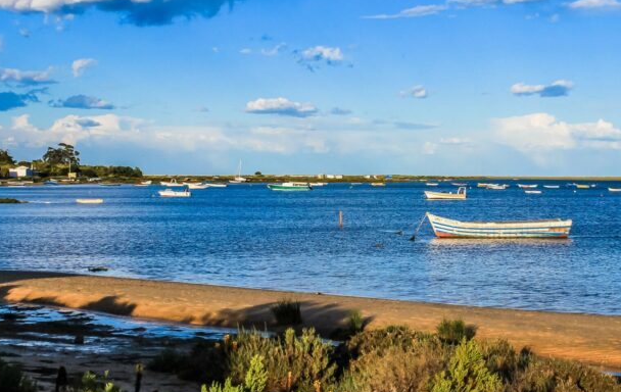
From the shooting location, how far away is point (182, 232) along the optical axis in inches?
2748

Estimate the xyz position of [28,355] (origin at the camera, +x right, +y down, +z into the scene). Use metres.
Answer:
(-5.42, 3.07, 16.36)

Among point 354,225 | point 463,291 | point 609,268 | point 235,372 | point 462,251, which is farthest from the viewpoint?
point 354,225

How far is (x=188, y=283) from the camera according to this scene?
113 ft

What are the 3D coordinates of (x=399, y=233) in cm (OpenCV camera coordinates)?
(754, 314, 6800)

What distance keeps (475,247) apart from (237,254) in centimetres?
1638

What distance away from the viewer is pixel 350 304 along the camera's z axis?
85.8ft

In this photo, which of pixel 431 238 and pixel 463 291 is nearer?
pixel 463 291

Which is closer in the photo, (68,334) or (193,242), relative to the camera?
(68,334)

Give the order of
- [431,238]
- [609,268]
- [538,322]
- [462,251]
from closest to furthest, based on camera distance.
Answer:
[538,322] → [609,268] → [462,251] → [431,238]

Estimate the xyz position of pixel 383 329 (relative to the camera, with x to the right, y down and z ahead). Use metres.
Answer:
(1.61, 2.92, 17.89)

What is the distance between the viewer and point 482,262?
4404 centimetres

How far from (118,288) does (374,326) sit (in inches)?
498

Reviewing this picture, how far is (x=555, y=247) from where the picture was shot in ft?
173

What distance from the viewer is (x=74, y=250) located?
52557mm

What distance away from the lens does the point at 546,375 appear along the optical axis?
11384 mm

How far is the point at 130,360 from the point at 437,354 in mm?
7620

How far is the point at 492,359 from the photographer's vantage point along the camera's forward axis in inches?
472

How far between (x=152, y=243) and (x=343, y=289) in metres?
28.4

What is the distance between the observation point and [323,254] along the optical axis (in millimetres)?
48720

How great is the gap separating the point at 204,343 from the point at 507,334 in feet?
27.9

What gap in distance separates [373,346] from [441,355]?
447 cm

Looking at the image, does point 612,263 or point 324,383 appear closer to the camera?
point 324,383
